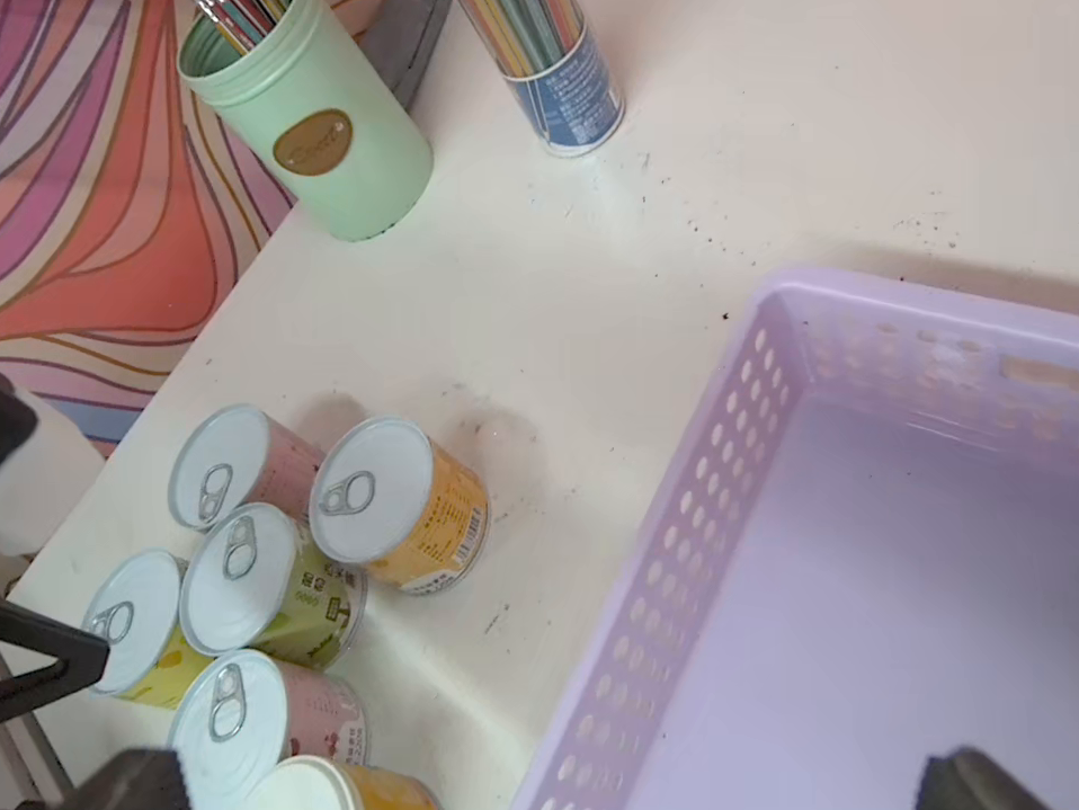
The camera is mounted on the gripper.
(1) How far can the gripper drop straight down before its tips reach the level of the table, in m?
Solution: ~0.255 m
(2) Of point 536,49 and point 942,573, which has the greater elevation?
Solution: point 536,49
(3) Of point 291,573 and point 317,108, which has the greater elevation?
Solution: point 317,108
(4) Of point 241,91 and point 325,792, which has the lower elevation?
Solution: point 325,792
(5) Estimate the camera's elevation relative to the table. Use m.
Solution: ~0.354 m
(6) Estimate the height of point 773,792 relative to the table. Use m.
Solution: ~0.000 m
